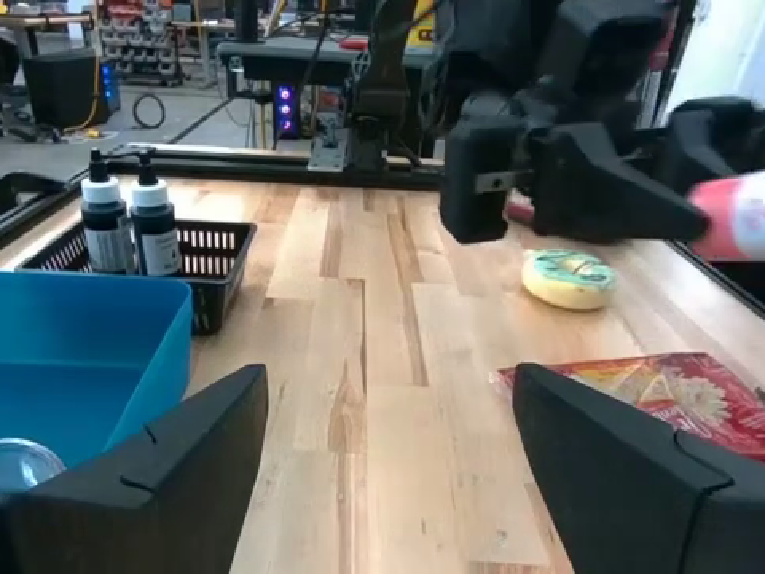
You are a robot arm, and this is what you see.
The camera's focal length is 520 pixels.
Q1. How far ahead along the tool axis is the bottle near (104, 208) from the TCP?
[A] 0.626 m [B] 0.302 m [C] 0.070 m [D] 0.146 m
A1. B

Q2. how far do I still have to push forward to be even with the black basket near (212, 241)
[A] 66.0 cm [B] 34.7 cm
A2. B

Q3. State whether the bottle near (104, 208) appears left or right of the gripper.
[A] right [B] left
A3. B

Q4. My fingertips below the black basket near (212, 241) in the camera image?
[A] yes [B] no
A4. A

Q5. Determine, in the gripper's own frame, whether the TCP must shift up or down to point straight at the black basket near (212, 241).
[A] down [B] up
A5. A

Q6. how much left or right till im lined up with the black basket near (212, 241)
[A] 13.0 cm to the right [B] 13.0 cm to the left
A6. B

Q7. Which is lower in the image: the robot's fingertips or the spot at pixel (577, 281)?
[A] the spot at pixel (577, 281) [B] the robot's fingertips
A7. B

